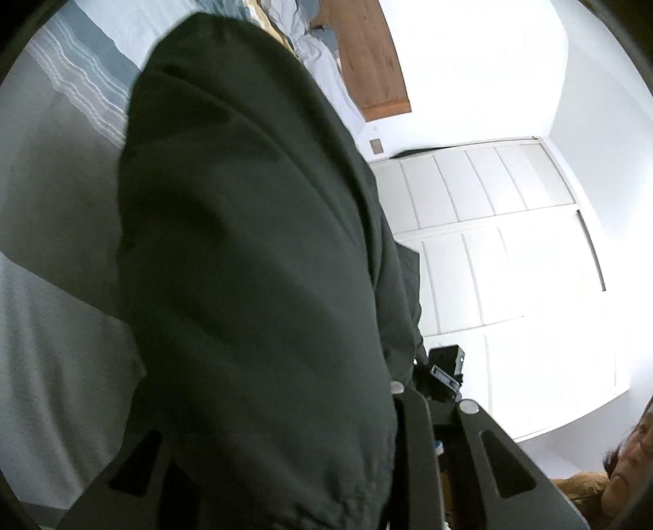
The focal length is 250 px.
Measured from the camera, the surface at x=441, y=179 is 172 cm away.
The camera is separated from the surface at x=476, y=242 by 152 cm.
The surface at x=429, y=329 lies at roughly 150 cm from the camera.
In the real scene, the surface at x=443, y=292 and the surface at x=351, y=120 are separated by 120 cm, point to point.
